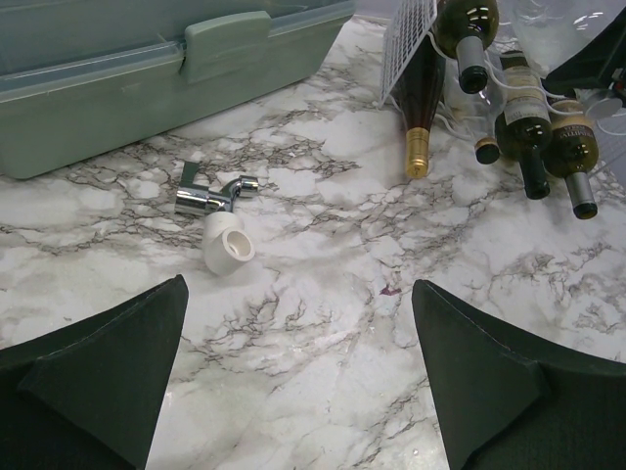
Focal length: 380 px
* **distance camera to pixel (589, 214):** 54.6 cm.
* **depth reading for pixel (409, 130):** 50.5 cm.
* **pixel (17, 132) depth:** 28.6 cm.
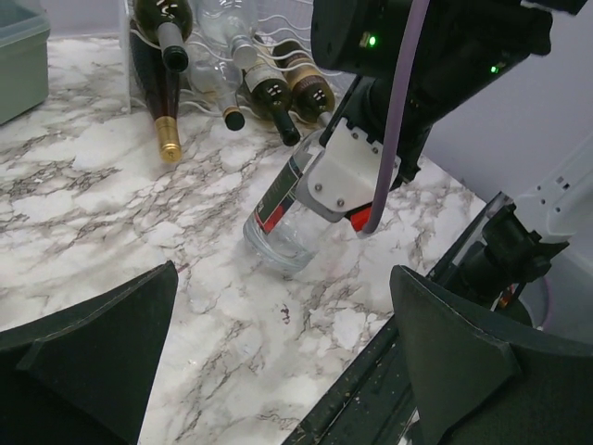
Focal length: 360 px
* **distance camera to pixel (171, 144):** 47.6 cm.
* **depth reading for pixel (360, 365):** 41.2 cm.
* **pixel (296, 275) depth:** 46.3 cm.
